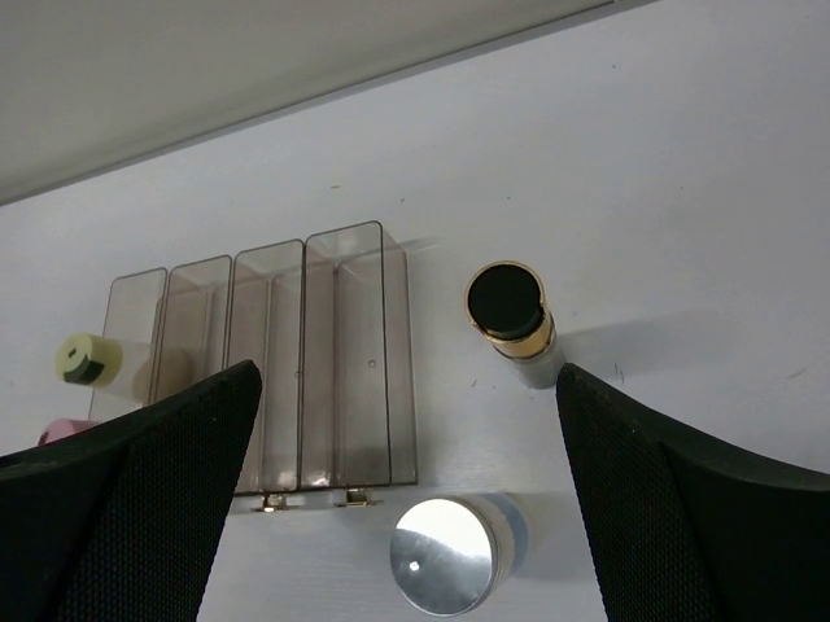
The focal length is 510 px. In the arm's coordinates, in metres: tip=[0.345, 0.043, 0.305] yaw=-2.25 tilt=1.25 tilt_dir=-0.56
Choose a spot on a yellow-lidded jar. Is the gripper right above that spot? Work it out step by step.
Yellow-lidded jar: at (82, 359)
Spot straight below the gripper: (545, 452)
Error right in the picture ≈ -0.381 m
Error up in the picture ≈ 0.078 m
Picture right, in the arm's axes = (cos(yaw), sin(yaw)) = (cos(-2.25), sin(-2.25)) = (-0.628, -0.778)
Picture up, in the arm's axes = (-sin(yaw), cos(yaw)) = (0.778, -0.628)
Move = error right · picture right + error up · picture up = -0.381 · (-0.628, -0.778) + 0.078 · (0.778, -0.628) = (0.300, 0.247) m
Target = tip + move = (0.345, 0.043) + (0.300, 0.247) = (0.645, 0.290) m
Length of the move = √(0.300² + 0.247²) = 0.389 m
Lined up (within 0.02 m)? 0.389 ≥ 0.02, so no
